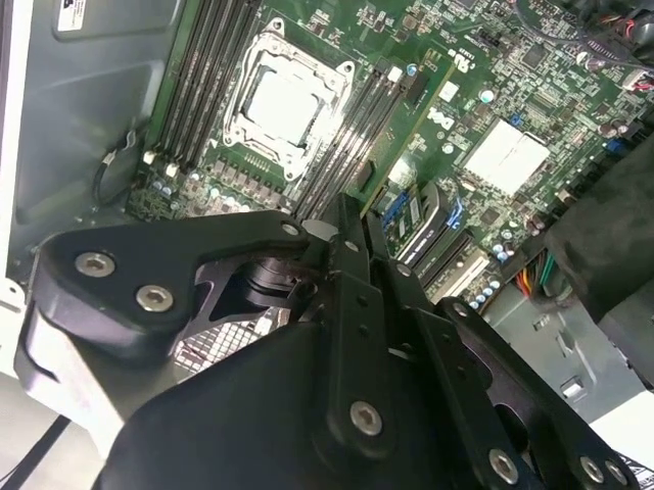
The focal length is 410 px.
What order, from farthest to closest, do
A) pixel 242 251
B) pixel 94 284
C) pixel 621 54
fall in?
pixel 621 54
pixel 242 251
pixel 94 284

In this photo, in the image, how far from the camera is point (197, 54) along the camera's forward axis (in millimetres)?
290

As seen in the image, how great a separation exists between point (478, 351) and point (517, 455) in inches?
1.61

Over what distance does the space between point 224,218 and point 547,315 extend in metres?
0.271

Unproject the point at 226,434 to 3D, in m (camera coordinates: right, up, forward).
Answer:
(-0.015, -0.028, 0.059)

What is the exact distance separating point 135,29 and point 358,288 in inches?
9.24

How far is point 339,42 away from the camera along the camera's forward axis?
0.274 m

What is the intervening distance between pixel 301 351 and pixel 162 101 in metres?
0.295

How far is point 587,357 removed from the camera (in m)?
0.243

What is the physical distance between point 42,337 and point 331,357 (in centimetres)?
5.1

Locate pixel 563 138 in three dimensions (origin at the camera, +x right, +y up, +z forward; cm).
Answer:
(16.9, 7.4, 28.4)

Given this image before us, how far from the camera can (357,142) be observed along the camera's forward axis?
0.306 meters

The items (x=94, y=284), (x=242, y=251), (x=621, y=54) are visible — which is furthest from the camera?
(x=621, y=54)

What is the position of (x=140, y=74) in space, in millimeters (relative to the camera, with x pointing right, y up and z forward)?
(-129, 118, 279)

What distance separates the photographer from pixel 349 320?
0.276 ft

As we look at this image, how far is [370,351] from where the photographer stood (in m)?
0.078

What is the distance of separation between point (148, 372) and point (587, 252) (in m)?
0.265

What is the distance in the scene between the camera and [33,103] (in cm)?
19.2

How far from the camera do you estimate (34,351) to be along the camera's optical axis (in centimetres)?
7.4

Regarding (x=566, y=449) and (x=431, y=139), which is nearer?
(x=566, y=449)

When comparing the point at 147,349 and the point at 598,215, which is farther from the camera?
the point at 598,215

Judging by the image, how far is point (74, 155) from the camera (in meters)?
0.253

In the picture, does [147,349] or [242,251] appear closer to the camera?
[147,349]
